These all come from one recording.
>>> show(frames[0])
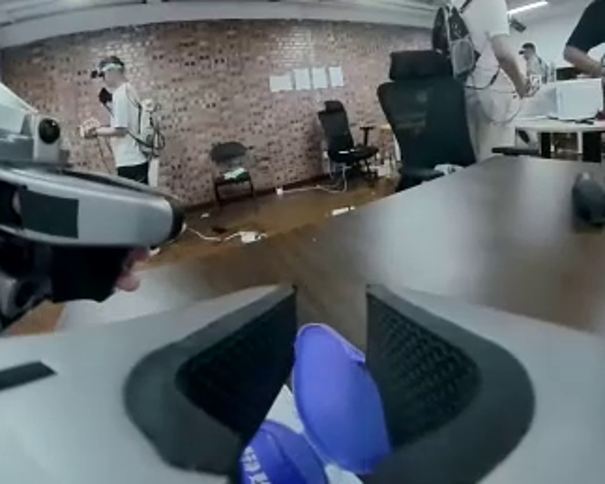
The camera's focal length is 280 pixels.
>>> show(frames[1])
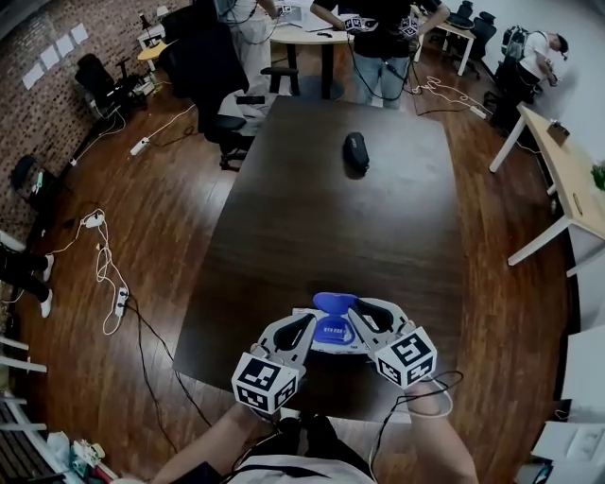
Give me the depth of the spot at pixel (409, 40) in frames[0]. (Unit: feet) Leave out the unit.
12.5
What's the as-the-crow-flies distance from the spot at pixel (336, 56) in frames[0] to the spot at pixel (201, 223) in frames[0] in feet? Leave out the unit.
9.7
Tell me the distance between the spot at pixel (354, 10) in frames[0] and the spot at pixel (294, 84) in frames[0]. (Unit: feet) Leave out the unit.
5.2
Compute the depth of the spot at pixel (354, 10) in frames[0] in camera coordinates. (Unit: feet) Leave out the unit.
10.4
